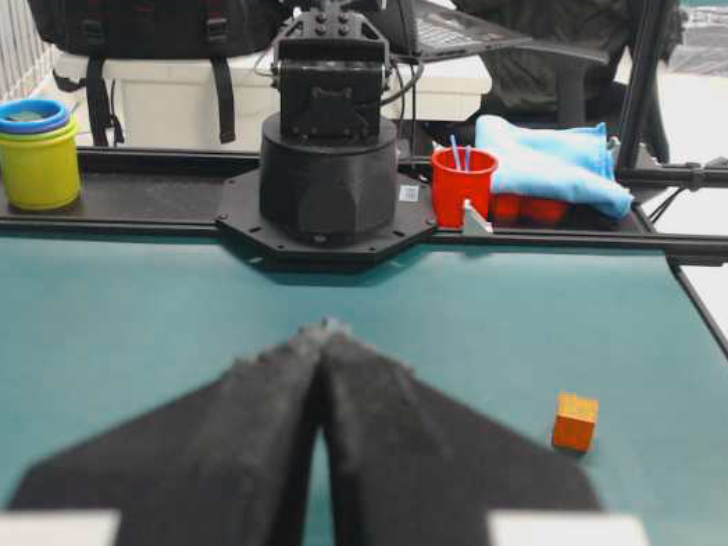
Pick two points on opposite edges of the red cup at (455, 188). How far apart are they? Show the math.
Real span ≈ 5.3 cm
Edges: (432, 188), (489, 188)
Apparent span = 489 - 432 = 57 px
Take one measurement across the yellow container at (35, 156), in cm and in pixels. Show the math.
Real span ≈ 7.1 cm
Edges: (2, 172), (76, 161)
Apparent span = sqrt((76 - 2)^2 + (172 - 161)^2) = 75 px
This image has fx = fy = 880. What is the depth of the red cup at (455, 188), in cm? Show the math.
Depth = focal length * real span / apparent span = 880 * 5.3 / 57 = 81.8 cm
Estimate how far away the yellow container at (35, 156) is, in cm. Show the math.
Depth = focal length * real span / apparent span = 880 * 7.1 / 75 = 83.3 cm
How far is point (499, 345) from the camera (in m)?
0.686
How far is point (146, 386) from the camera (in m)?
0.632
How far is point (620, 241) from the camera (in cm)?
82.8
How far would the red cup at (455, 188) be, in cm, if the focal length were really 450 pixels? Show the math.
Depth = focal length * real span / apparent span = 450 * 5.3 / 57 = 41.8 cm
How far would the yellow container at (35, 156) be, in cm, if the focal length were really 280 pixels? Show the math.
Depth = focal length * real span / apparent span = 280 * 7.1 / 75 = 26.5 cm
